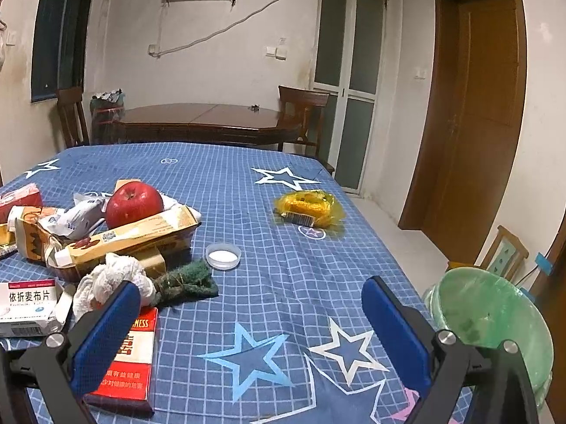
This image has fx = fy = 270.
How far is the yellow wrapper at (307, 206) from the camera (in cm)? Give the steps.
Physical span ≈ 10.9 cm
Edge pixels: (276, 199), (344, 214)
Span in pixels = √((344 − 276)² + (214 − 199)²) = 70 px
Depth = focal length × physical span / span in pixels = 270 × 10.9 / 70 = 42.0 cm
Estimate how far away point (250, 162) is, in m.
0.657
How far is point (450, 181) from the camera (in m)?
1.602
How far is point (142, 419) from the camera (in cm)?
13.8
